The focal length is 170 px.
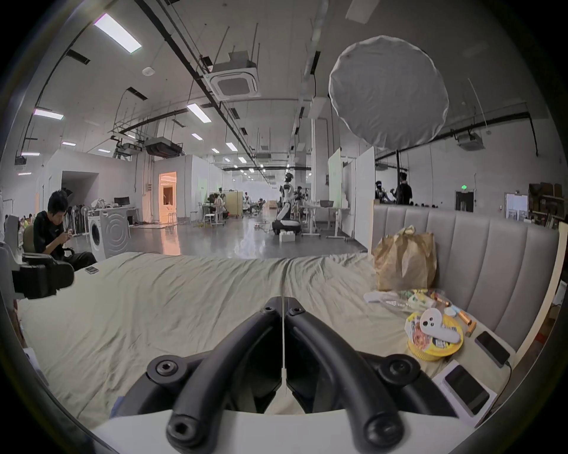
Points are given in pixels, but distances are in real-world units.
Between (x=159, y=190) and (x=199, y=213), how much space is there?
2.228 meters

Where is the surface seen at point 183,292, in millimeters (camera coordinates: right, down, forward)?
(-416, 267, 580)

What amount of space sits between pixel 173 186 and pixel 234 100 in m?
4.436

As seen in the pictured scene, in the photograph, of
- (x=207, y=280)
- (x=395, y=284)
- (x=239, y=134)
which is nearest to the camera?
(x=395, y=284)

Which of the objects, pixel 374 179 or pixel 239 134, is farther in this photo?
pixel 239 134

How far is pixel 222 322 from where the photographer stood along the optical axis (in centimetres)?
43.8

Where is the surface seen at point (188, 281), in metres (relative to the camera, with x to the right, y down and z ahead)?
(-0.447, 0.253, 0.674)

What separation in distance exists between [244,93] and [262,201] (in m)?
4.663

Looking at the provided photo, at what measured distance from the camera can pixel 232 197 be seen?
706.7cm

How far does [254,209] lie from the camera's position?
23.632 ft

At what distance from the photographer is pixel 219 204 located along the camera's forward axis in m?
6.191

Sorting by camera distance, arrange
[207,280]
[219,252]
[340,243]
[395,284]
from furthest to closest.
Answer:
1. [340,243]
2. [219,252]
3. [207,280]
4. [395,284]

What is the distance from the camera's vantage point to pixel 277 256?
105.07 inches

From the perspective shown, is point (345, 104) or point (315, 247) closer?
point (345, 104)

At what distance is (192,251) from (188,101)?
4.304m

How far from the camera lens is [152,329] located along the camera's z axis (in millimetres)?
336

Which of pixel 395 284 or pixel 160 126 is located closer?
pixel 395 284

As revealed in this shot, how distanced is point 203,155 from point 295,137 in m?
4.397

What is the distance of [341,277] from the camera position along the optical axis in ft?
2.477

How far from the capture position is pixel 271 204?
23.293ft

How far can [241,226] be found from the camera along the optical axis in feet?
18.107

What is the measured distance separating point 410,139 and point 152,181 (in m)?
8.668

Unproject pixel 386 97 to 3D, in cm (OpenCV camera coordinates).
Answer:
(66.0, -83.6, 72.8)
